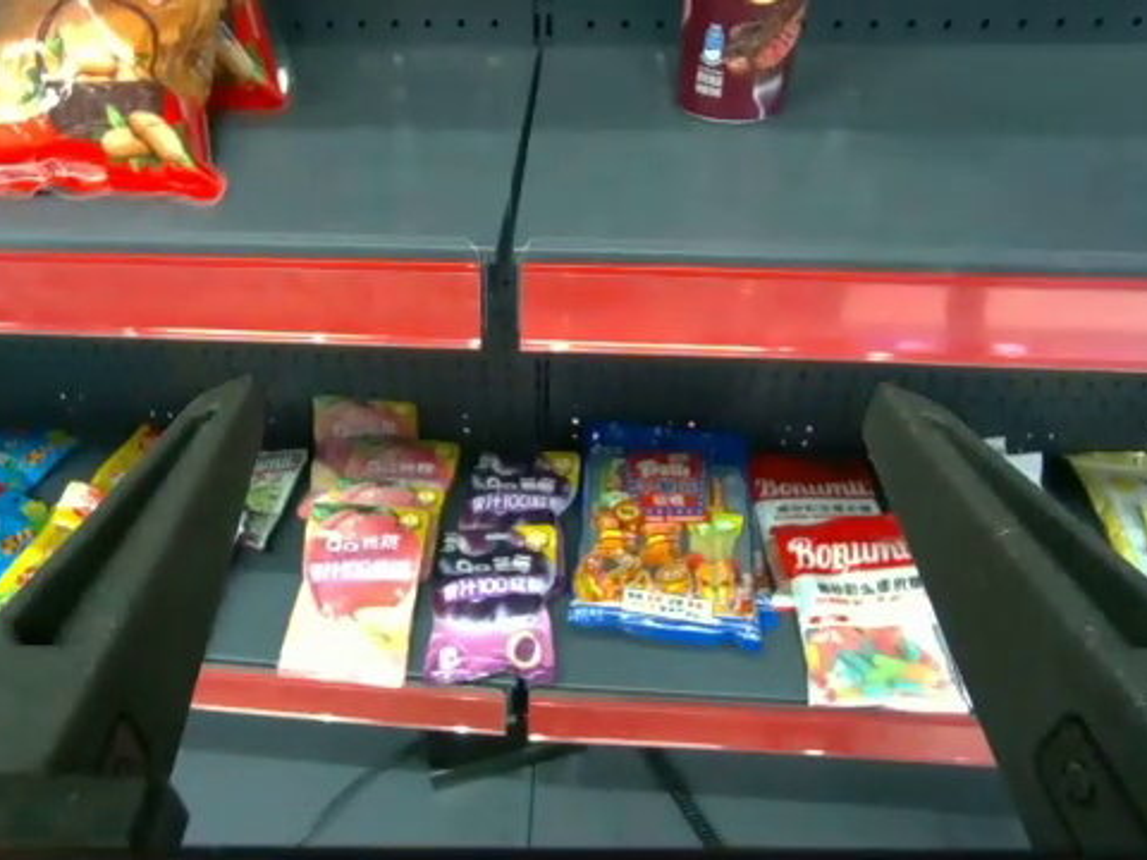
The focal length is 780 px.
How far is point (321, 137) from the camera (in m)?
0.454
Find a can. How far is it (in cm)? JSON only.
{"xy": [741, 39], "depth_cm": 41.6}
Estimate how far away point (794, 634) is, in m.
0.652
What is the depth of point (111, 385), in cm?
86.0
